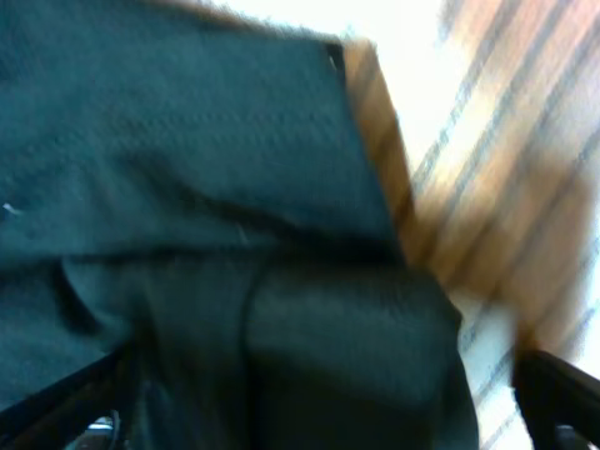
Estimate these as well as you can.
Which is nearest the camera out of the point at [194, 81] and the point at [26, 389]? the point at [194, 81]
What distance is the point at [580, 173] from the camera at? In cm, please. approx. 7.4 cm
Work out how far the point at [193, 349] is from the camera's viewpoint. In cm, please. approx. 8.7 cm
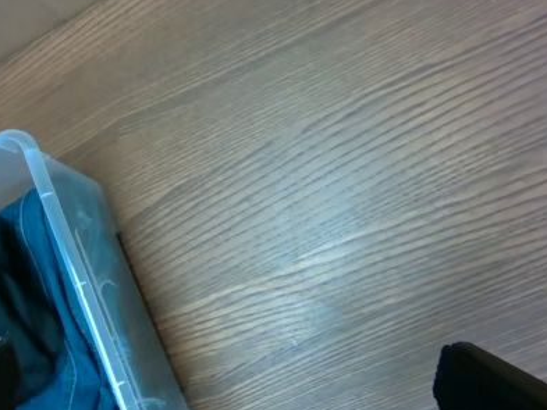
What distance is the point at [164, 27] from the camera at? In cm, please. approx. 50.3 cm
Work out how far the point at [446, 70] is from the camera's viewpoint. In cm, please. approx. 44.2 cm
